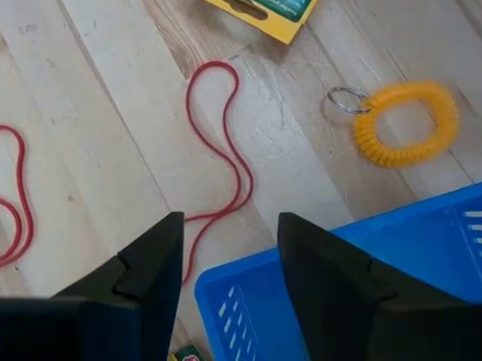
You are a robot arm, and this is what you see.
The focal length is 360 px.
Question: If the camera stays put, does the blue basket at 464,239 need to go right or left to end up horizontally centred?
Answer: left

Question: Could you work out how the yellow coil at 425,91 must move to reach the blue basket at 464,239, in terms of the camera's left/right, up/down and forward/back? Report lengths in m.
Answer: 0.017 meters to the right, then 0.081 meters down, then 0.006 meters back

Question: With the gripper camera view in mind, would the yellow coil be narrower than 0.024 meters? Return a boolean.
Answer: false

